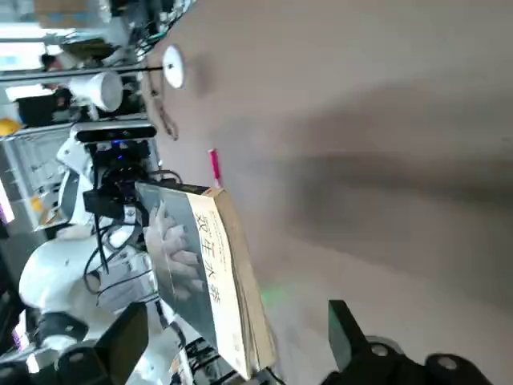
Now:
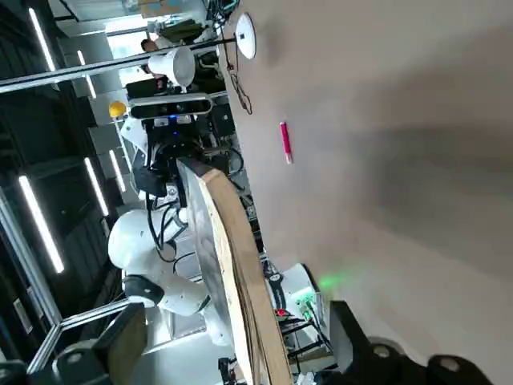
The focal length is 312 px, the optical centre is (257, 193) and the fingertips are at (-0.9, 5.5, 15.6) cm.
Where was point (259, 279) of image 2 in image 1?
[250, 277]
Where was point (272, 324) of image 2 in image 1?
[261, 318]
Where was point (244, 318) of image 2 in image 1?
[241, 314]
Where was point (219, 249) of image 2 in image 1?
[208, 255]
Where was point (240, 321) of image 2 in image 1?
[232, 317]
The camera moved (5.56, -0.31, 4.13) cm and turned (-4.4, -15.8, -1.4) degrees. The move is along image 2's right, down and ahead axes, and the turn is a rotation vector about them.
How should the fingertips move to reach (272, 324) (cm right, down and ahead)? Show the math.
Match in image 1: (261, 318)
Lens distortion: small
Without the rotation = (261, 318) rotated by (4.4, 15.8, 1.4) degrees = (345, 296)
Parallax in x = 345 − 272 = 73 px
Pixels from centre = 345 − 257 = 88 px
Depth = (focal length × move right − pixels from centre × move ahead) / parallax = (312 × 5.56 − 88 × 4.13) / 73 = (1734.72 − 363.44) / 73 = 1371.28 / 73 = 18.8 cm
Right of the camera = (x − centre x) × depth / focal length = (272 − 257) × 18.8 / 312 = 0.9 cm
Down from the camera = (y − centre y) × depth / focal length = (324 − 193) × 18.8 / 312 = 7.9 cm
Offset = (right, down, depth) − fingertips = (0.9, 7.9, 18.8) − (-0.9, 5.5, 15.6) = (1.8, 2.4, 3.2) cm
Would closing now pinch that exact spot? no
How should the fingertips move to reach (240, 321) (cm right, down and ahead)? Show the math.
Match in image 1: (232, 317)
Lens distortion: small
Without the rotation = (232, 317) rotated by (4.4, 15.8, 1.4) degrees = (316, 292)
Parallax in x = 316 − 240 = 76 px
Pixels from centre = 316 − 257 = 59 px
Depth = (focal length × move right − pixels from centre × move ahead) / parallax = (312 × 5.56 − 59 × 4.13) / 76 = (1734.72 − 243.67) / 76 = 1491.05 / 76 = 19.6 cm
Right of the camera = (x − centre x) × depth / focal length = (240 − 257) × 19.6 / 312 = -1.1 cm
Down from the camera = (y − centre y) × depth / focal length = (321 − 193) × 19.6 / 312 = 8.0 cm
Offset = (right, down, depth) − fingertips = (-1.1, 8.0, 19.6) − (-0.9, 5.5, 15.6) = (-0.2, 2.5, 4.0) cm
Would closing now pinch that exact spot? no
